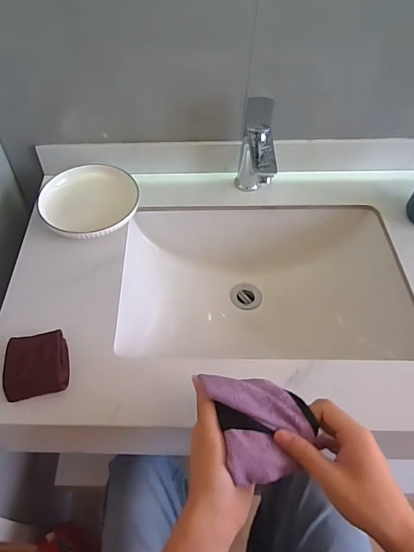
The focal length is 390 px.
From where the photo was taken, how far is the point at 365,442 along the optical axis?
364 mm

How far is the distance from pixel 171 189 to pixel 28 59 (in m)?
0.334

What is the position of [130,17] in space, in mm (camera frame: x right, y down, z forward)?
(-140, -464, 712)

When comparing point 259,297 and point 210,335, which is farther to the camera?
point 259,297

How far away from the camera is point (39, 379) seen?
48.3 cm

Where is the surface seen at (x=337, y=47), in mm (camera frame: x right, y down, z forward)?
(254, -452, 826)

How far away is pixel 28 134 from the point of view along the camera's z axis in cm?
72.6

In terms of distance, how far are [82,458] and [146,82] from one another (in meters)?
0.821

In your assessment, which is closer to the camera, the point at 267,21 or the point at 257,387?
the point at 257,387

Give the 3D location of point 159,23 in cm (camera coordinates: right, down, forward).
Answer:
(-9.0, -46.1, 73.0)

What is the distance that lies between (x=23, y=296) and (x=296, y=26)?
71.8 cm

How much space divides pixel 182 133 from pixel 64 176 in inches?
11.11

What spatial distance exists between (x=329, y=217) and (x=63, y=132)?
21.61 inches

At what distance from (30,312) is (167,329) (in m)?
0.208

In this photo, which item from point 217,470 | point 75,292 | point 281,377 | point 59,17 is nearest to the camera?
point 217,470

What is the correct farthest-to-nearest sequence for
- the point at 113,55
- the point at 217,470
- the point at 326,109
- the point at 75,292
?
the point at 326,109 → the point at 113,55 → the point at 75,292 → the point at 217,470

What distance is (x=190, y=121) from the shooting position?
0.826m

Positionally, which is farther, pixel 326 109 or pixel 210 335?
pixel 326 109

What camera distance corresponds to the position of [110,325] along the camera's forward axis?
572mm

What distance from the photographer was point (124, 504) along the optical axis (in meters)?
0.677

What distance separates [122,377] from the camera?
20.94 inches

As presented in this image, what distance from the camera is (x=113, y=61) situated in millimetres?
749

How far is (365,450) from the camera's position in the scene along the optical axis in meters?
0.361
